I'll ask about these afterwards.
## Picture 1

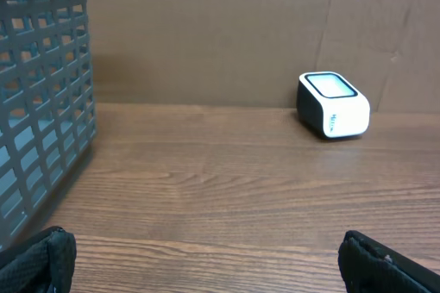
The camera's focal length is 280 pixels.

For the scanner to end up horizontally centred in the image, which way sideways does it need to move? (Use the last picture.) Left
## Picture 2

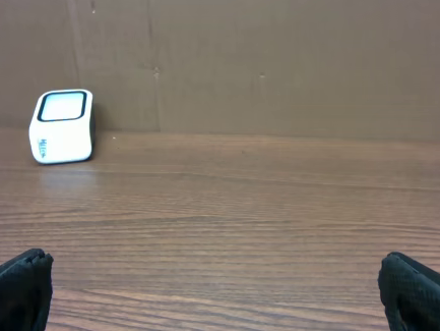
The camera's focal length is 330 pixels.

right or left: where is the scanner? Left
